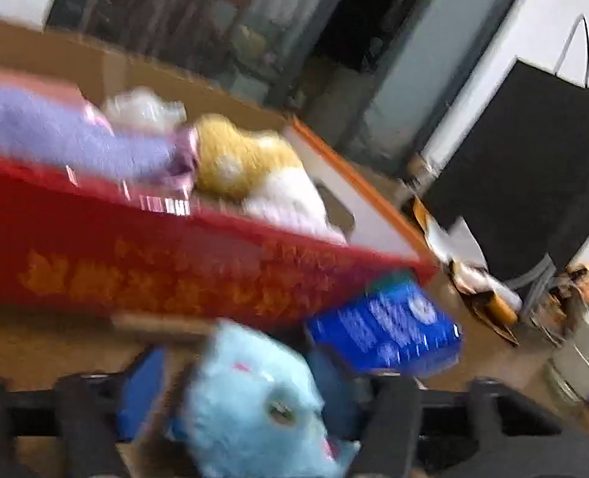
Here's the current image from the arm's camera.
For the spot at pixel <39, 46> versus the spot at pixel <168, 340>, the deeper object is the spot at pixel <39, 46>.
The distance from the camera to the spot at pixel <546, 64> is 280 cm.
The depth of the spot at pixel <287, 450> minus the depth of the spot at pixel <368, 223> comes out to -20 cm.
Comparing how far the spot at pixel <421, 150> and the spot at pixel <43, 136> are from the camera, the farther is the spot at pixel <421, 150>.
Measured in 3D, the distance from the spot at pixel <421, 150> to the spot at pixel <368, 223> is 267 cm.
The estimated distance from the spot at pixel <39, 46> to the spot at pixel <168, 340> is 25 cm.
